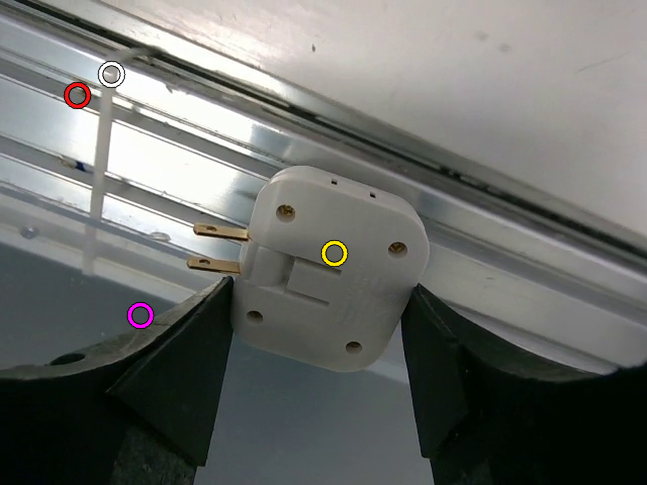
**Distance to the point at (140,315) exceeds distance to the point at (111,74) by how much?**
4.9 cm

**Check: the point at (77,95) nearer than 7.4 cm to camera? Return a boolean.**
false

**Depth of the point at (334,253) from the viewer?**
12.6 cm

